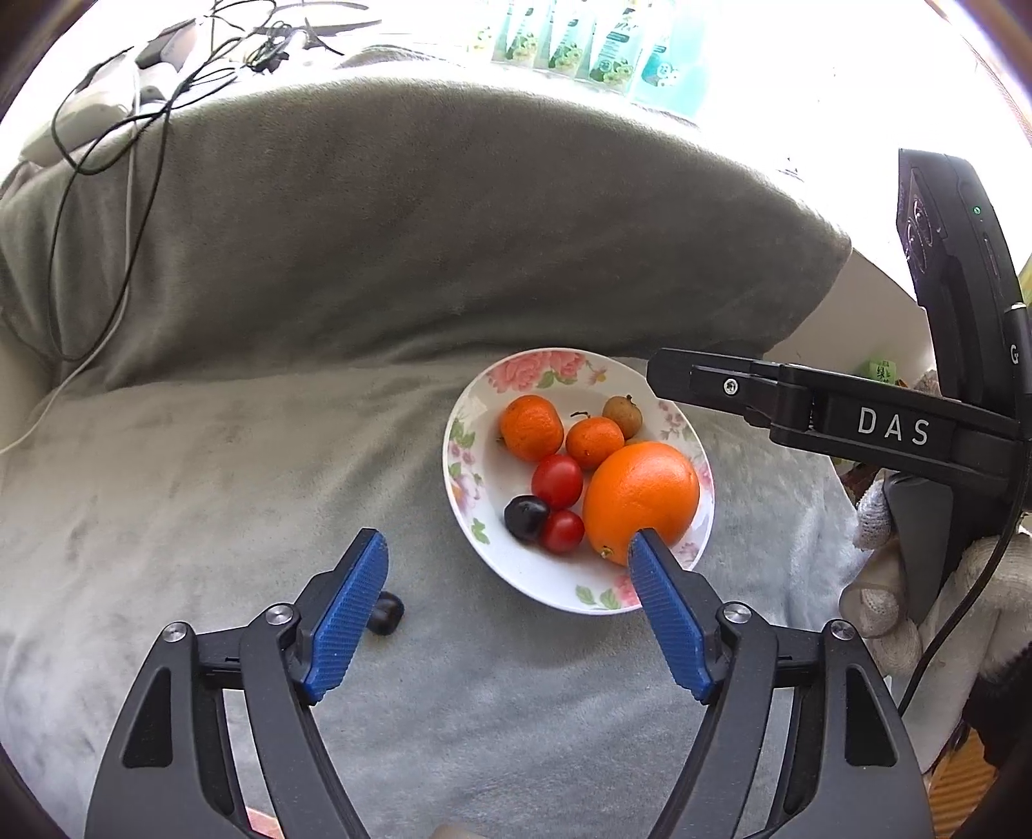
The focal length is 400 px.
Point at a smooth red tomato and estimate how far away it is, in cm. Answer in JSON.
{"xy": [556, 482], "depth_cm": 22.2}
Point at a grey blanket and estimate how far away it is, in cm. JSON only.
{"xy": [349, 242], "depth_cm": 21.4}
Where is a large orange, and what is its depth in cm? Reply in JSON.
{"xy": [646, 485], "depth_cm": 19.2}
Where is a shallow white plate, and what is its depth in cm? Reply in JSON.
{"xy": [485, 476], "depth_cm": 22.9}
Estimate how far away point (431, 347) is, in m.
0.30
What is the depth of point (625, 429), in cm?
25.8
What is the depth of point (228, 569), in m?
0.17
